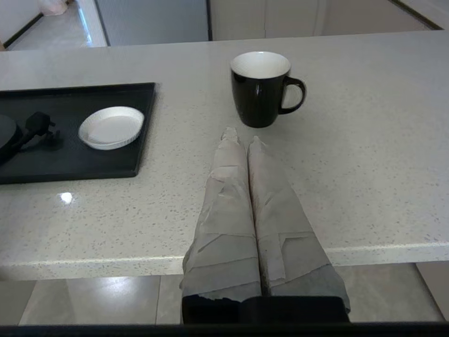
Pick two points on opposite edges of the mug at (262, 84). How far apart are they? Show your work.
Real span ~ 10.9 cm
Opposite edges: (245, 53), (279, 114)
Apparent span = sqrt((279 - 245)**2 + (114 - 53)**2) = 70 px
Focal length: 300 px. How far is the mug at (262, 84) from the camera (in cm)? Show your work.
Distance from the camera = focal length * real span / apparent span = 300 * 10.9 / 70 = 46.7 cm
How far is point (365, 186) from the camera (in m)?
0.390
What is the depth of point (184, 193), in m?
0.388
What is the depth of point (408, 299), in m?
1.062
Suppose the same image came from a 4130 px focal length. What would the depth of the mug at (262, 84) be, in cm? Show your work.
Distance from the camera = focal length * real span / apparent span = 4130 * 10.9 / 70 = 643.1 cm
